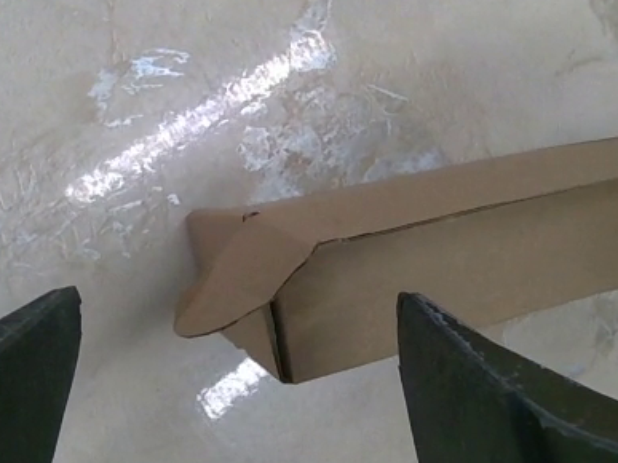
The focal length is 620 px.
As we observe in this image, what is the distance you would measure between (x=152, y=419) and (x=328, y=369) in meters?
0.106

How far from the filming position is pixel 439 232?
0.643 feet

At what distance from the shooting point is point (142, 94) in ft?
0.846

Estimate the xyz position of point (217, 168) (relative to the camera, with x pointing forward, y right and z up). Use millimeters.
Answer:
(268, -40, 27)

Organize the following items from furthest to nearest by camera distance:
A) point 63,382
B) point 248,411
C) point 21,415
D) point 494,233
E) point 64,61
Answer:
point 248,411
point 64,61
point 494,233
point 63,382
point 21,415

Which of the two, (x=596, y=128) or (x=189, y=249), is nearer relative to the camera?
(x=189, y=249)

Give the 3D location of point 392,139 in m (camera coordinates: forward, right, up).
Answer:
(0.297, 0.039, 0.044)

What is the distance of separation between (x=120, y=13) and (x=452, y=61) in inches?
6.32

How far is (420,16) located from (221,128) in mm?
116

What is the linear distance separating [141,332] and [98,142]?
8.1cm

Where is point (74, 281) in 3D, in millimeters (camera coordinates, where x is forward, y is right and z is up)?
(247, -95, -20)

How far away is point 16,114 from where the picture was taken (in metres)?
0.241

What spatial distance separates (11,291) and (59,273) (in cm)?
1.9

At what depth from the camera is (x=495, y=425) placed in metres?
0.088

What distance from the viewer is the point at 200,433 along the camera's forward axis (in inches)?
10.34

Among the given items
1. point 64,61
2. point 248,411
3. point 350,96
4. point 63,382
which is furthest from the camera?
point 350,96

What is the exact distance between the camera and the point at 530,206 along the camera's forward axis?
208 mm

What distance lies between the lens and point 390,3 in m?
0.298

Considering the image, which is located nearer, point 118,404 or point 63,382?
point 63,382

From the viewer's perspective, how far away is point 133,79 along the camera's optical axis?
257 mm

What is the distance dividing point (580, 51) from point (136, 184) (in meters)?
0.244

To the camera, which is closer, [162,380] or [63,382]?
[63,382]

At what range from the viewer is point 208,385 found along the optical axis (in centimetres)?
26.4
